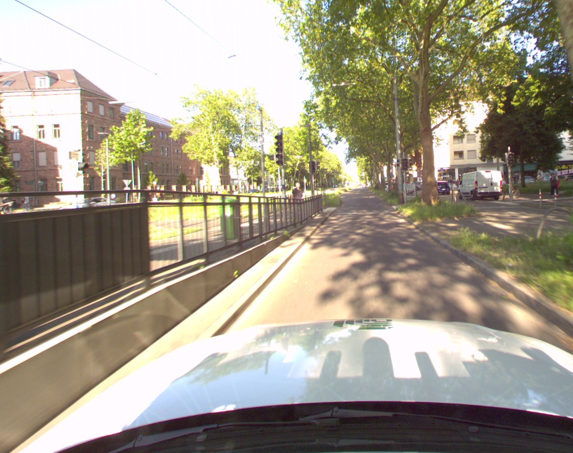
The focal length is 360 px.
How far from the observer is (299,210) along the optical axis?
13.4 m

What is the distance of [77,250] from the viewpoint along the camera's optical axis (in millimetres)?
3108

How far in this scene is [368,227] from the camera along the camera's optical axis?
13293mm

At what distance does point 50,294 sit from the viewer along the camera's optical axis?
289 cm

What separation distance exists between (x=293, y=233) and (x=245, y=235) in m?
4.16

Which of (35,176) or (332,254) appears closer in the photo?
(332,254)

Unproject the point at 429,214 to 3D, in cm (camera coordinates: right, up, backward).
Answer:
(556, 39, -1309)

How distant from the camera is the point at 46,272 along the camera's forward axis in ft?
9.50

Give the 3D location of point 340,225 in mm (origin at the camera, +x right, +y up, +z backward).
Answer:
(2249, 30, -14201)

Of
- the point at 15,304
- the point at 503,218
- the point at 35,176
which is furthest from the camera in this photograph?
the point at 35,176

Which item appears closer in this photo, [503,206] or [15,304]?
[15,304]

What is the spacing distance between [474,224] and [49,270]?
11.2 m

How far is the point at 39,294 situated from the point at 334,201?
28686 mm

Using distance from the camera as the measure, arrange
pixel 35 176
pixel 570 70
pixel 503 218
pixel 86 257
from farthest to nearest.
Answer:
1. pixel 35 176
2. pixel 503 218
3. pixel 570 70
4. pixel 86 257

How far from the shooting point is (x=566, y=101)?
18.9 meters

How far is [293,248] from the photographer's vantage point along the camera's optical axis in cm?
873

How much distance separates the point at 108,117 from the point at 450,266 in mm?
65591

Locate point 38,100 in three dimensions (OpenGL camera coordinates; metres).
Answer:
(-33.97, 17.96, -57.06)

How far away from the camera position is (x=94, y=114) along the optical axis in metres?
58.9

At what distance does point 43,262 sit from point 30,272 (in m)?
0.12

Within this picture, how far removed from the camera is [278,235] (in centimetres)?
958

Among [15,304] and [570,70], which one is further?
[570,70]

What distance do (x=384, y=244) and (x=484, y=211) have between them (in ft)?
31.9
